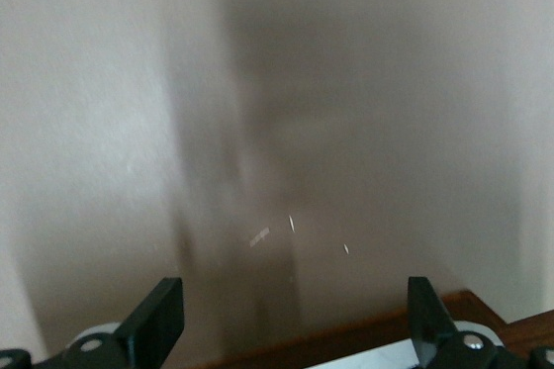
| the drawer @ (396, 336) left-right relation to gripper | Right |
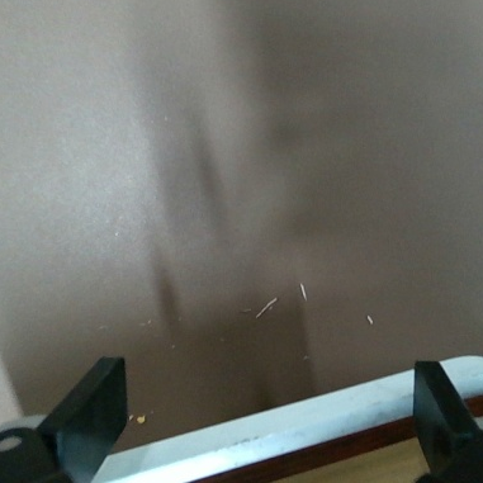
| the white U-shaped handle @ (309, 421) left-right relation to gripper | Right |
